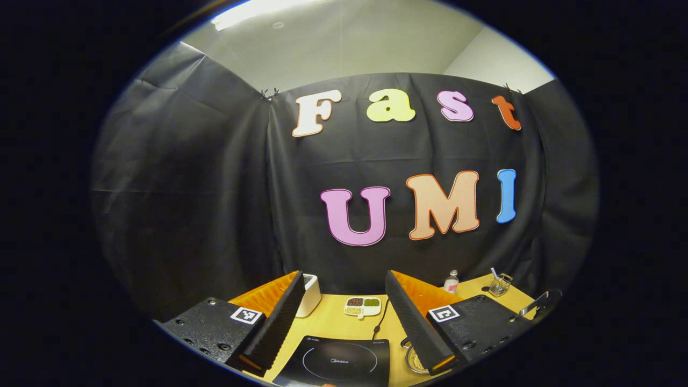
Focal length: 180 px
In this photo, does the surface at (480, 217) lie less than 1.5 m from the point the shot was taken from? Yes.
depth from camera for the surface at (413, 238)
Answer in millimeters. Around 677 mm.
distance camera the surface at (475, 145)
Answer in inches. 24.3 in from the camera.
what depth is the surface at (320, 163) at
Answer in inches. It's roughly 31.6 in from the lens.
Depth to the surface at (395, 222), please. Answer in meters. 0.700 m or so.
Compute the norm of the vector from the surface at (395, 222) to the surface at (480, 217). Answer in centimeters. I get 43.1 cm.
